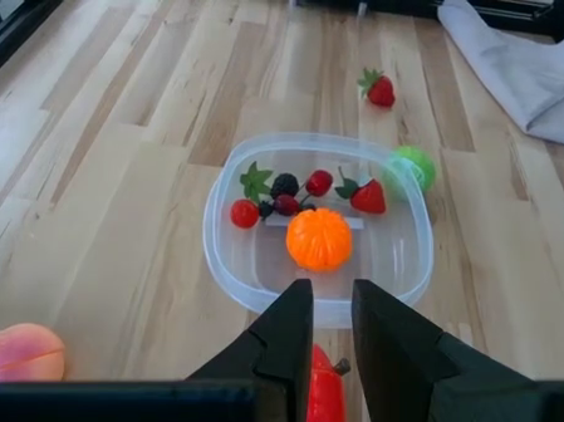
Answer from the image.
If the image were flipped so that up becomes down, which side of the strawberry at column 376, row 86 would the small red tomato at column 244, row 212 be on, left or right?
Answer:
Left
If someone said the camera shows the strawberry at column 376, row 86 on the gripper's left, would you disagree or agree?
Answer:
Disagree
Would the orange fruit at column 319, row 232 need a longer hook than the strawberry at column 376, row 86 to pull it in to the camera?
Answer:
No
